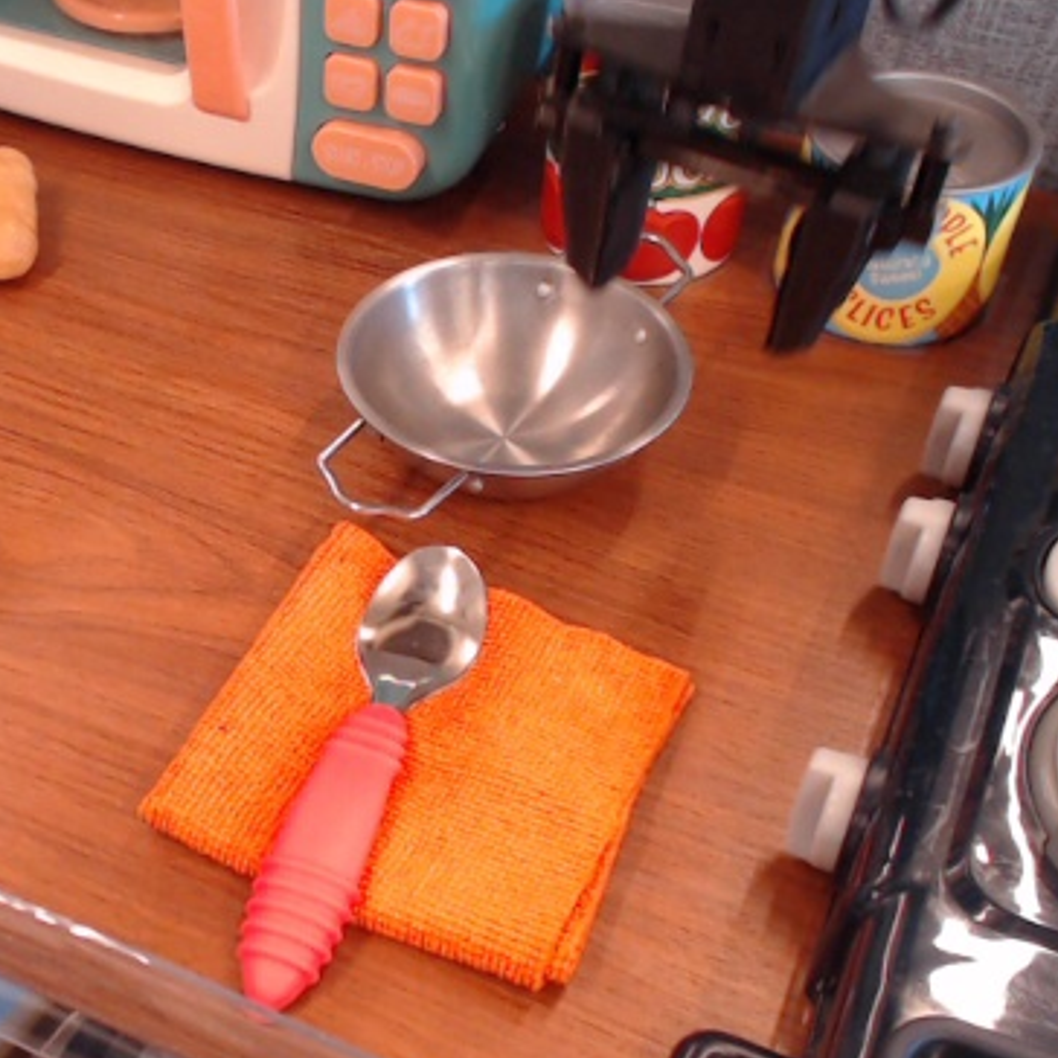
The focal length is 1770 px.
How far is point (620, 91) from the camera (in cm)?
43.7
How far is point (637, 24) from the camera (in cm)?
43.9
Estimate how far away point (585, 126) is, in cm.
43.8
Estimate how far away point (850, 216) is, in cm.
41.0
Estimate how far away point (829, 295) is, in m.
0.426
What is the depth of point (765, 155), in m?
0.430
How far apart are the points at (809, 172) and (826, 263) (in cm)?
2.3
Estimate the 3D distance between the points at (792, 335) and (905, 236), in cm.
3.7
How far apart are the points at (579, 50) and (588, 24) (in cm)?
0.9
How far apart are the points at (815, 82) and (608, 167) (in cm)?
5.2
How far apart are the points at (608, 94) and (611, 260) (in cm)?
4.7
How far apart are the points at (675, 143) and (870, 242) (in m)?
0.053
